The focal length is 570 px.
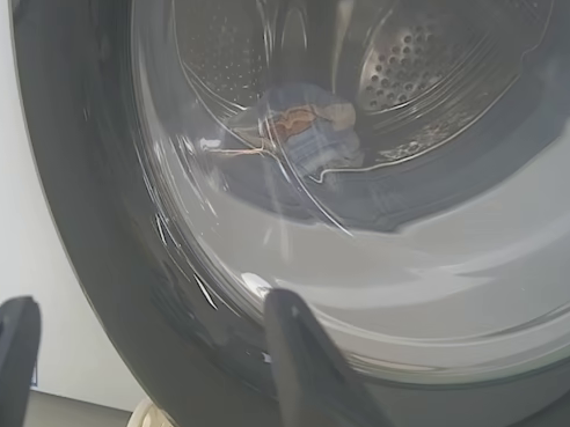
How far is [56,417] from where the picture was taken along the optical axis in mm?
579

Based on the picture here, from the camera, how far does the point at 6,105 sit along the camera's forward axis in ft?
1.325

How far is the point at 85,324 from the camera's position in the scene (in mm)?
520

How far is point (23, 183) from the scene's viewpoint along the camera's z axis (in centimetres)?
43.5

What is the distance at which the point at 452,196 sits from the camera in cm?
46.8

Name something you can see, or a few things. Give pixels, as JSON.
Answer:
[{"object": "door glass", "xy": [307, 134]}]

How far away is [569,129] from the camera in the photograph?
0.450 meters
